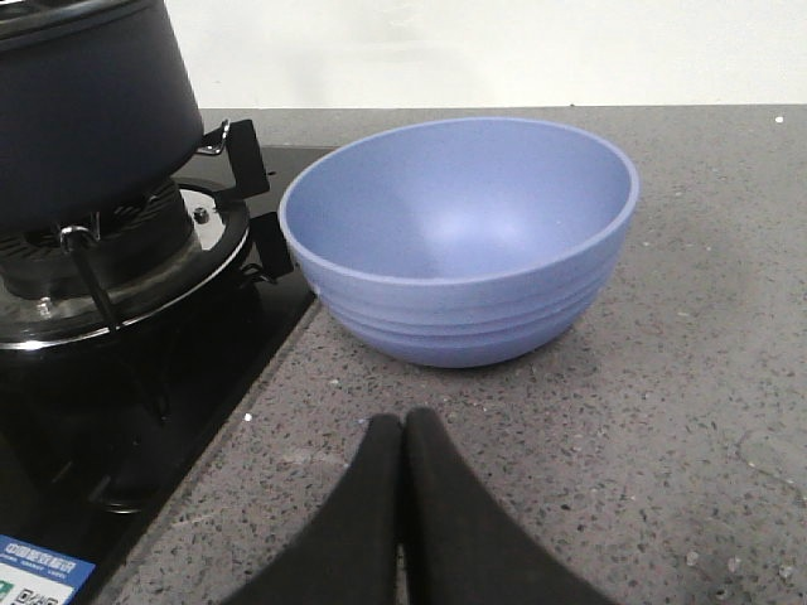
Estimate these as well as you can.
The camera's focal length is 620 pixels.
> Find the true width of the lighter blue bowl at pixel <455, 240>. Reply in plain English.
The true width of the lighter blue bowl at pixel <455, 240> is 118 mm.
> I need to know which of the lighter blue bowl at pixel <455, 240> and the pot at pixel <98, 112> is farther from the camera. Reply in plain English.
Of the lighter blue bowl at pixel <455, 240> and the pot at pixel <98, 112>, the one with the larger depth is the lighter blue bowl.
